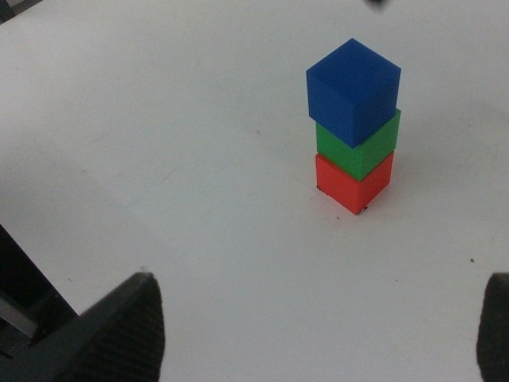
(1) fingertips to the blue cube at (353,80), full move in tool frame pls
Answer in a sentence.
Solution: I can touch the blue cube at (353,80) with my fingertips by moving 3.5 centimetres to the right, 0.4 centimetres up and 27.2 centimetres forward.
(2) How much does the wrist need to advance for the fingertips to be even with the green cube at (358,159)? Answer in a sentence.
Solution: In the pointing direction, the distance still to close between the jaws and the green cube at (358,159) is 29.5 centimetres.
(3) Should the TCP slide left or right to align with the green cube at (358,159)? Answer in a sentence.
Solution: Relative to my fingers, the green cube at (358,159) is on my right.
